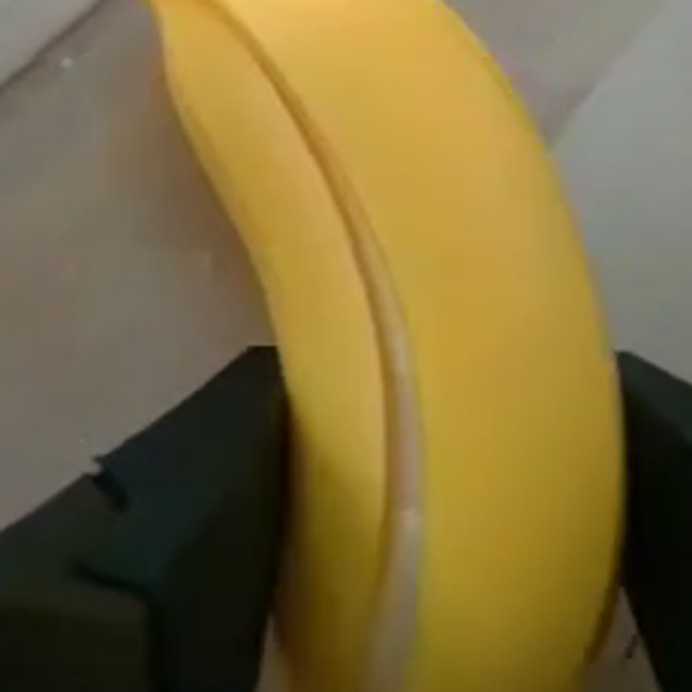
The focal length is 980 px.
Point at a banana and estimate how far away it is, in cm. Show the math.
Location: (359, 127)
Edge pixels: (281, 349), (590, 282)
Span in pixels = √((590 - 281)² + (349 - 282)²) = 316 px
Real span ≈ 3.0 cm
Depth = focal length × real span / span in pixels = 980 × 3.0 / 316 = 9.3 cm
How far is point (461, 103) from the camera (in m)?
0.091
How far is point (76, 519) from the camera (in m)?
0.067
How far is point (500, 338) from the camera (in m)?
0.085
